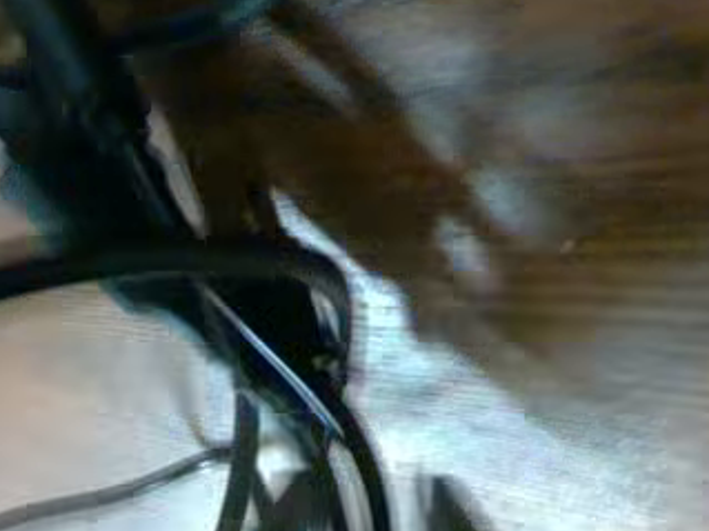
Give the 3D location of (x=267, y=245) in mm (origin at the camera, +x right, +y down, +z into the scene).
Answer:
(-11, -3, 93)

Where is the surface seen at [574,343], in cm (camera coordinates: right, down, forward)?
(2.6, 0.9, 8.4)

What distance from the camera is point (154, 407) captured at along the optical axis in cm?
17.9

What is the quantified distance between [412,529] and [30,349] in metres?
0.125

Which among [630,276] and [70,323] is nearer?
[630,276]

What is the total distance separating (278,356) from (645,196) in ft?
0.157

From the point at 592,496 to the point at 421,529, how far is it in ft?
0.139

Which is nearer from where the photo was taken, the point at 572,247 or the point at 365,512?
the point at 572,247

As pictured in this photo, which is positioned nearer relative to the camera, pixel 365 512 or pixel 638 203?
pixel 638 203

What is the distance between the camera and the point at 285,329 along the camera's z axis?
9.2 cm

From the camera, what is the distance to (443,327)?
3.78 inches

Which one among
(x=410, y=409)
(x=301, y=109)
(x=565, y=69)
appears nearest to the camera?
(x=565, y=69)

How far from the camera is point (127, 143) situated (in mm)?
87

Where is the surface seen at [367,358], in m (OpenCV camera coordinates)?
(0.002, 0.014, 0.111)

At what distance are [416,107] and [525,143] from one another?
0.041ft

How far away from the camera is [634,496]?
9.5 centimetres

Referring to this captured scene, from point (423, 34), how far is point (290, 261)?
0.034 m

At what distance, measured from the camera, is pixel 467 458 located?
0.367 feet

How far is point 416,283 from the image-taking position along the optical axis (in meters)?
0.094

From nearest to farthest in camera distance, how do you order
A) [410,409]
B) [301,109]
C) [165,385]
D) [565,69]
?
[565,69] → [301,109] → [410,409] → [165,385]

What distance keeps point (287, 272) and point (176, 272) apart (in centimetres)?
1.4

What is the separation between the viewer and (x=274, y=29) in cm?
8.1

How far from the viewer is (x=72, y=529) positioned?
1.074ft
